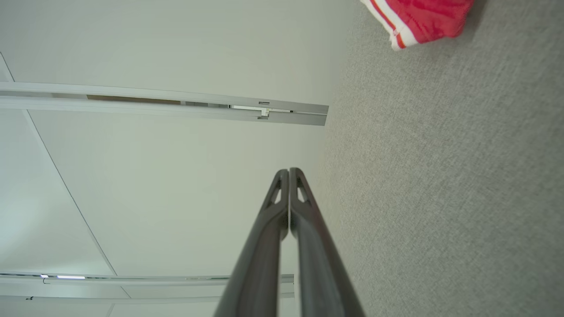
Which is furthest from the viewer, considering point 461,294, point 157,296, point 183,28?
point 157,296

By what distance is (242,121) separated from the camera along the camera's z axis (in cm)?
76.0

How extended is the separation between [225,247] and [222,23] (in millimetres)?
989

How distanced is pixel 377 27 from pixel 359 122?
11.0 cm

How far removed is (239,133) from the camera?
2.572 ft

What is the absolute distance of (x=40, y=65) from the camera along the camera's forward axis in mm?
611

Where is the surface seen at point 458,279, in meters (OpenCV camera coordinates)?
(0.119, 0.083, 0.140)

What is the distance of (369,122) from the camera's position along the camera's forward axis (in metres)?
0.252

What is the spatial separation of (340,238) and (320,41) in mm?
561

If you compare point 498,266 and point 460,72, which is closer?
point 498,266

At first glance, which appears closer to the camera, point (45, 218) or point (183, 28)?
point (183, 28)

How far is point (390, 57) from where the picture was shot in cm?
22.2

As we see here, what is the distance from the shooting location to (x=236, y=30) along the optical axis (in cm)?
61.3

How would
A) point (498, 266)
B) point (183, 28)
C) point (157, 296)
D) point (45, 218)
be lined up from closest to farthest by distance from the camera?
point (498, 266) → point (183, 28) → point (45, 218) → point (157, 296)

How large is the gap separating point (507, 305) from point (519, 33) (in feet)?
0.492

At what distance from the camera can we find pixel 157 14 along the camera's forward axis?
57.9 cm

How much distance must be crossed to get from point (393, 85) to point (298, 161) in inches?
25.64

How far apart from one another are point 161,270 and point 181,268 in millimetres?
107

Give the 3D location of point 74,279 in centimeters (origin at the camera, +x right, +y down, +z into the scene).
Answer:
(-115.5, 69.5, 116.3)

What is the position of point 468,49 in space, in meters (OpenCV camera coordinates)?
(0.124, -0.071, 0.139)

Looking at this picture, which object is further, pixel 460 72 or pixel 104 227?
pixel 104 227

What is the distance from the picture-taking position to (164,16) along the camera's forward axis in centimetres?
58.4

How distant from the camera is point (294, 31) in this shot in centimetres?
62.0
